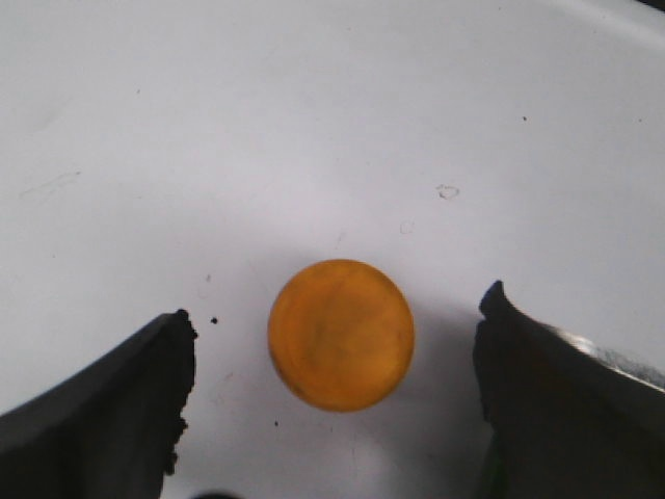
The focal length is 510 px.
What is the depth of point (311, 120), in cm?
21.8
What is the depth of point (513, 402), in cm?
10.5
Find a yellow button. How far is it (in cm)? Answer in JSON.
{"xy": [340, 324], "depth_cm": 13.2}
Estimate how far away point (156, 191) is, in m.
0.210
